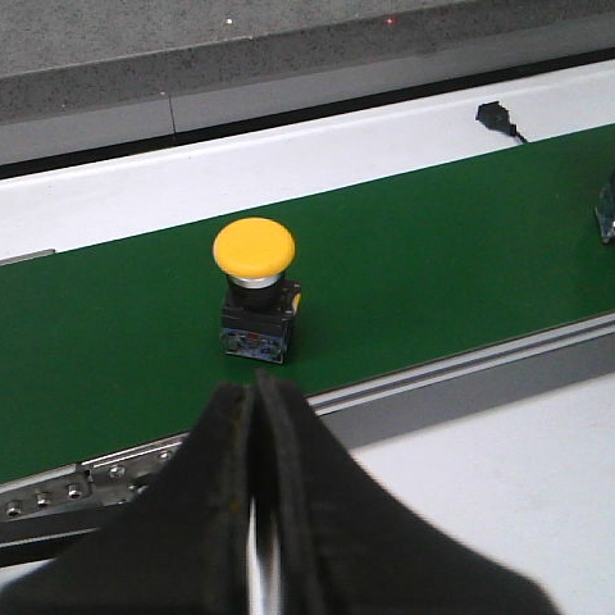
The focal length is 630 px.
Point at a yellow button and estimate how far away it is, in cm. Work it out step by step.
Position in the image: (254, 246)
Edge pixels: (213, 247), (294, 247)
Span in pixels = 294 - 213 = 81 px
True span ≈ 3.7 cm
Distance = focal length × true span / span in pixels = 630 × 3.7 / 81 = 28.8 cm
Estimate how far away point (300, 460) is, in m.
0.082
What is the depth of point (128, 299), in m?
0.378
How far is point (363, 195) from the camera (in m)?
0.431
